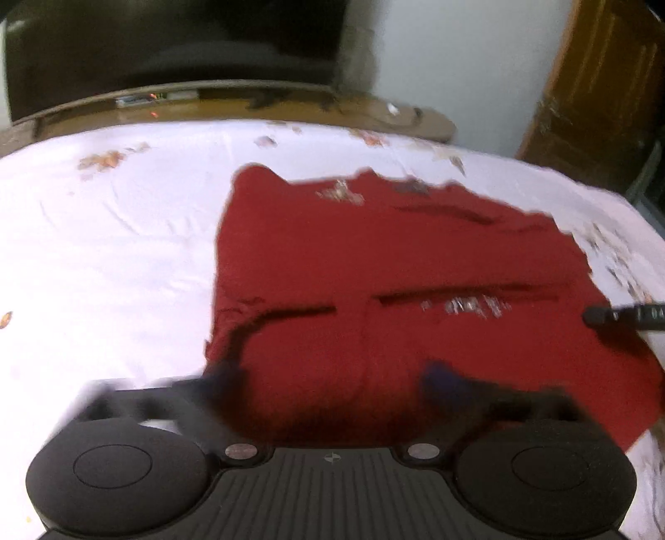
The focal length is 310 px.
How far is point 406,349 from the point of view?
0.626 feet

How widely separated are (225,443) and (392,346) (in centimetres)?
14.3

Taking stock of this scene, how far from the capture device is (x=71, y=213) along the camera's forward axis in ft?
0.744

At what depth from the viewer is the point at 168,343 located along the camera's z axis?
0.169m

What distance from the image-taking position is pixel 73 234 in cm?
21.0

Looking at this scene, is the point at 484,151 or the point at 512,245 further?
the point at 484,151

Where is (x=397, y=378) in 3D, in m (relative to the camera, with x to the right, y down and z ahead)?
(0.039, 0.055, 0.175)

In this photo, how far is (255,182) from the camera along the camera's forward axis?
0.808 feet

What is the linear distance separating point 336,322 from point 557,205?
1.761 ft

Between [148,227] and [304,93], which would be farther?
[304,93]

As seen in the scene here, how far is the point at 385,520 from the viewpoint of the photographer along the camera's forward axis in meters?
0.042

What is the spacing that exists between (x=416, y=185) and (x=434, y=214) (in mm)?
74

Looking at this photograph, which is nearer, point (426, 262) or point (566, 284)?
point (426, 262)

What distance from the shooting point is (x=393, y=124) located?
0.805 metres

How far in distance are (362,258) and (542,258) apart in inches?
8.46

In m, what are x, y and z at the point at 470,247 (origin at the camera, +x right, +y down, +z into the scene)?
(0.127, -0.034, 0.265)

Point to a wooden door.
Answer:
[599, 91]

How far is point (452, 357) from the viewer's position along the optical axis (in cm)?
19.1
